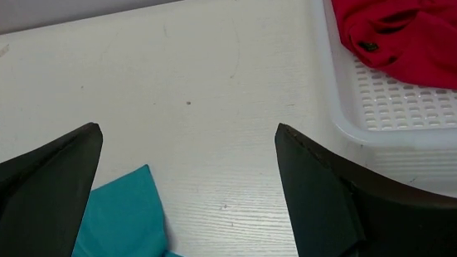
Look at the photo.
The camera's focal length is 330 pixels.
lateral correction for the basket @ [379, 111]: right
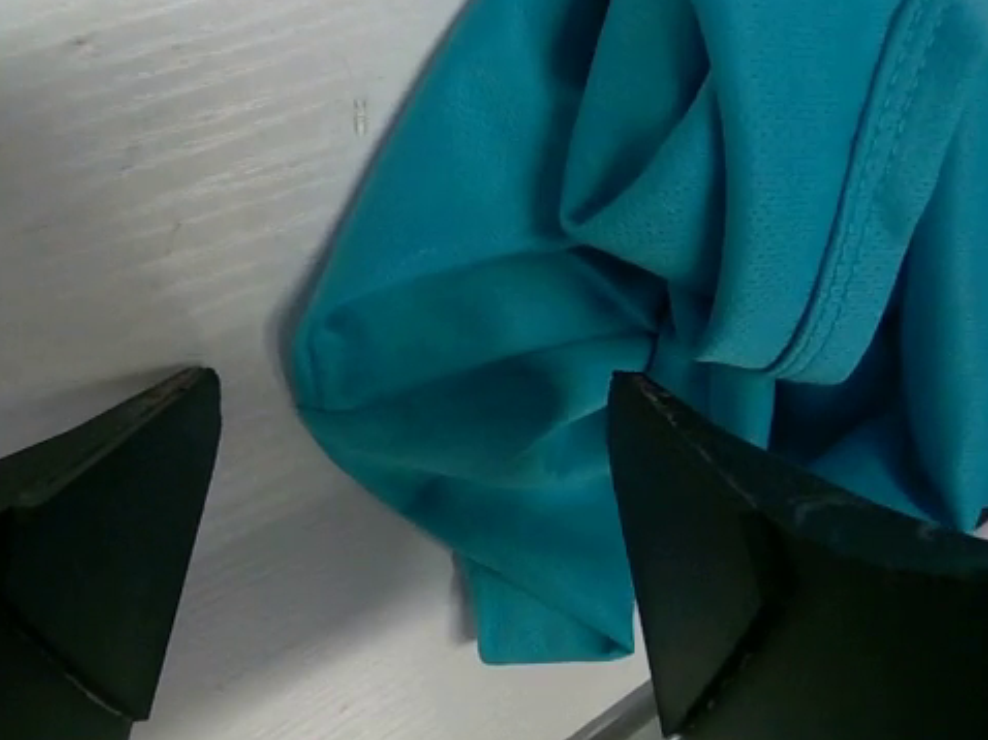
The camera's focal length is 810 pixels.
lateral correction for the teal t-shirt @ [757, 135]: right
